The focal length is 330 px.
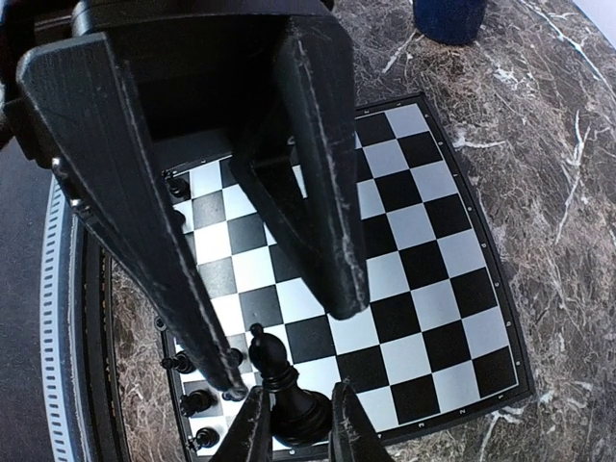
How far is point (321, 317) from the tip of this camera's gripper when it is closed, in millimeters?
145

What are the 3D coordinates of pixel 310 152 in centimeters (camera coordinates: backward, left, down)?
(-7.6, -0.3, -1.9)

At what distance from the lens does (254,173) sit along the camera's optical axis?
10.9 centimetres

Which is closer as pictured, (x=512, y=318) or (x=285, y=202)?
(x=285, y=202)

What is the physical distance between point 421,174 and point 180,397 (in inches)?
10.09

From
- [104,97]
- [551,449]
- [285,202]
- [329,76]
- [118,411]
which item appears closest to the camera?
[104,97]

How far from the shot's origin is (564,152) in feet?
0.821

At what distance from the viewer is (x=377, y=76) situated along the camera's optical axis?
315mm

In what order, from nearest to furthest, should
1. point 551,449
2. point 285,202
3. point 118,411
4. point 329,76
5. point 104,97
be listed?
point 104,97, point 329,76, point 285,202, point 551,449, point 118,411

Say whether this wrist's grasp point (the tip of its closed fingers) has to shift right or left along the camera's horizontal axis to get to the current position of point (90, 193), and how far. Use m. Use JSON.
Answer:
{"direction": "left", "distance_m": 0.036}

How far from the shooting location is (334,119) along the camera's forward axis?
2.94 inches

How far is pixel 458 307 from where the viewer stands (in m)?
0.219

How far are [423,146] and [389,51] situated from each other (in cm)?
14.4

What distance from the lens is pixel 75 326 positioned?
0.292 m

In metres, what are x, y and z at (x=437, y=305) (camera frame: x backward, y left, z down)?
(-0.222, -0.101, 0.054)

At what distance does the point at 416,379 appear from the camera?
0.209 metres

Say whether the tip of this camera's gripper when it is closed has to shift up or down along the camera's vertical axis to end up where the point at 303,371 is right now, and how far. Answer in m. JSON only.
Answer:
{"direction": "down", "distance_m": 0.049}

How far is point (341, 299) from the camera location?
83mm

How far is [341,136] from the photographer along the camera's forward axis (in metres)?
0.076

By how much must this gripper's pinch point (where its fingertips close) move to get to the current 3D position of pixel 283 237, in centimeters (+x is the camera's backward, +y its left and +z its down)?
(-0.9, 0.5, -5.0)

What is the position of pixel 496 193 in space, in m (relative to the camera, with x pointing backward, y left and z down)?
(-0.254, -0.174, -0.033)

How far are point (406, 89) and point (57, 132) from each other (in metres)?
0.327

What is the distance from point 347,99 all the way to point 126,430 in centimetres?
33.5

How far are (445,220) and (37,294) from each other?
17.81 inches

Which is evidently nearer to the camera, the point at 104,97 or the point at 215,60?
the point at 104,97

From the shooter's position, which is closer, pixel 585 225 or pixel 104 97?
pixel 104 97

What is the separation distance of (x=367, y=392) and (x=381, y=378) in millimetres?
14
